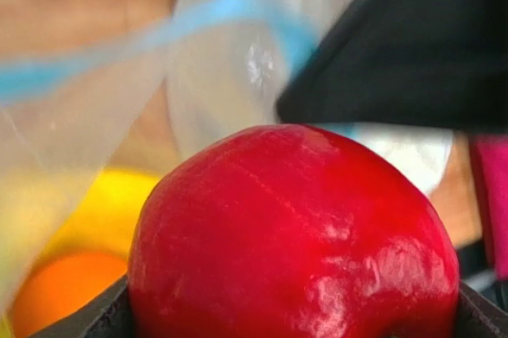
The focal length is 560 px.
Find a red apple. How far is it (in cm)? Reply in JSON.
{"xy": [292, 284], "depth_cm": 10.1}
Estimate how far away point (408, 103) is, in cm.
17.8
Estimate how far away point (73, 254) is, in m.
0.353
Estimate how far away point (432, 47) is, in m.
0.166
